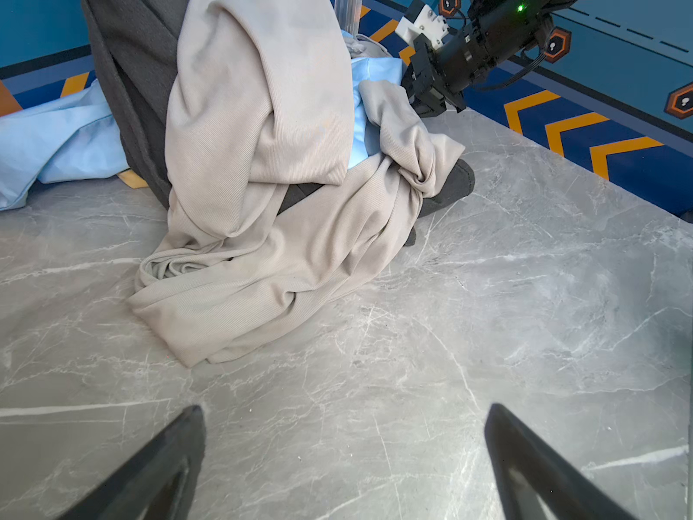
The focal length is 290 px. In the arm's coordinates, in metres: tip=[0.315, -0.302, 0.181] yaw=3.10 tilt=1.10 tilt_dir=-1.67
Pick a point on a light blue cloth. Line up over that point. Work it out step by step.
Light blue cloth: at (375, 69)
Going straight down, the gripper lands at: (321, 459)
Gap right in the image: about 0.050 m
Gap up in the image: about 0.400 m
Image right, in the arm's axes = (cos(yaw), sin(yaw)) = (cos(3.10), sin(3.10)) = (-0.999, 0.042)
Image up, in the arm's axes = (-sin(yaw), cos(yaw)) = (-0.042, -0.999)
Move = gap right * image right + gap up * image up = 0.050 * (-0.999, 0.042) + 0.400 * (-0.042, -0.999) = (-0.067, -0.398) m
New position = tip + move = (0.315, -0.302) + (-0.067, -0.398) = (0.248, -0.700) m
Length of the move = sqrt((-0.067)^2 + (-0.398)^2) = 0.404 m
Lined up to begin with (within 0.02 m)? 0.404 >= 0.02, so no
